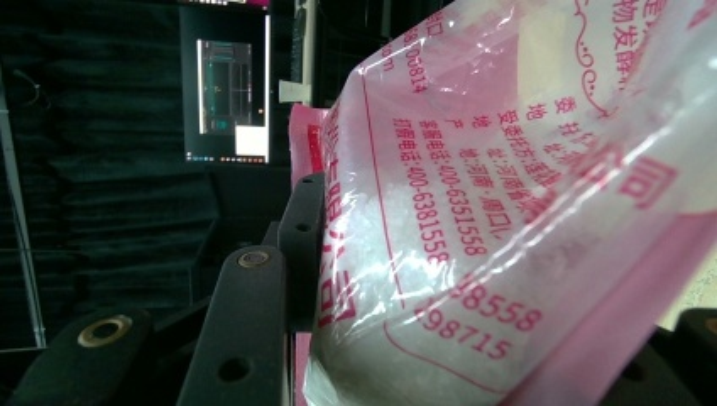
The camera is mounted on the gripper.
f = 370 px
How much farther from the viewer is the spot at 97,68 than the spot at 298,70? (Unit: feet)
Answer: About 1.5 ft.
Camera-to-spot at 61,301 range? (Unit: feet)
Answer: About 7.0 ft.
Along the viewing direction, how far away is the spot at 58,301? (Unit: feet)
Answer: About 7.0 ft.
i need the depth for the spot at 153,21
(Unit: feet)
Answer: About 6.0 ft.
